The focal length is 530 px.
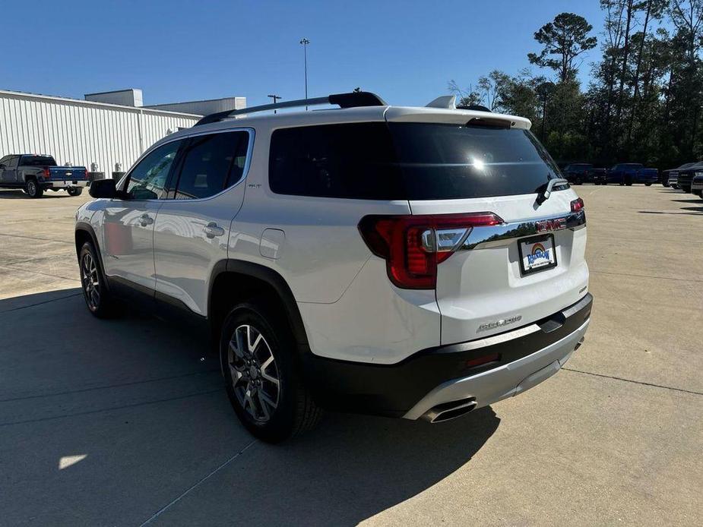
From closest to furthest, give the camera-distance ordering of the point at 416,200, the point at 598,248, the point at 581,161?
the point at 416,200, the point at 598,248, the point at 581,161

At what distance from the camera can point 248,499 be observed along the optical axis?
8.53ft

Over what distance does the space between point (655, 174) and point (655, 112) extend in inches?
738

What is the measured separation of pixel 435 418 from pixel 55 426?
237cm

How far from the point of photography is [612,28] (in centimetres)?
5722

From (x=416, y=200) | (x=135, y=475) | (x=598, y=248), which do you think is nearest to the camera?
(x=416, y=200)

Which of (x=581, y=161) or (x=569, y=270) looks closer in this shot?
(x=569, y=270)

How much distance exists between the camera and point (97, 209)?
5012 mm

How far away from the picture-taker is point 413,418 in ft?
8.34

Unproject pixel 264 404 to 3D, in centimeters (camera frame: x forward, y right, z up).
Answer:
(304, -50, -81)

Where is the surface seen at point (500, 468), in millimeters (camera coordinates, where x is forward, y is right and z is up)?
(2848, 800, -1104)

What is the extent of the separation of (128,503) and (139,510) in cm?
9

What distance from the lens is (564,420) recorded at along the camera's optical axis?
10.9ft

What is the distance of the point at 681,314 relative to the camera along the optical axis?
5.45 meters

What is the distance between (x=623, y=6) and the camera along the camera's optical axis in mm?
55750

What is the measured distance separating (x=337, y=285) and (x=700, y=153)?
183ft

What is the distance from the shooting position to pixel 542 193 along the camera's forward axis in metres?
2.81

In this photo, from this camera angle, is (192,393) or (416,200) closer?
(416,200)

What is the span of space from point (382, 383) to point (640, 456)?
5.33 feet

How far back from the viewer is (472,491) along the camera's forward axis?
8.71 ft

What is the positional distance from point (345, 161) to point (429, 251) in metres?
0.67

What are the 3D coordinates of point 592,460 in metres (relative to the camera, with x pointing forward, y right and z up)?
(2.91, 1.32, -1.08)

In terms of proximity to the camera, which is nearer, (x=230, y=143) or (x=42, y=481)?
(x=42, y=481)
